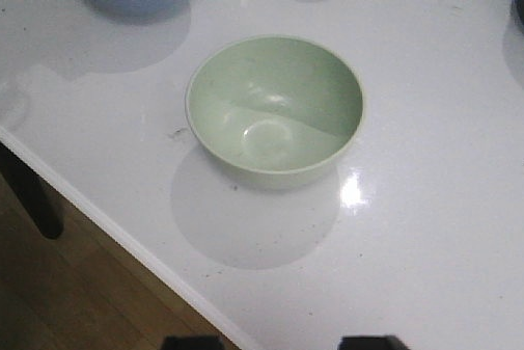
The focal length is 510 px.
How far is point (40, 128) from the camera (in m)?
0.437
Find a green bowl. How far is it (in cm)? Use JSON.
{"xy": [274, 104], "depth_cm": 42.8}
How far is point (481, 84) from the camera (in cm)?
47.0
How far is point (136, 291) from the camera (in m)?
1.163
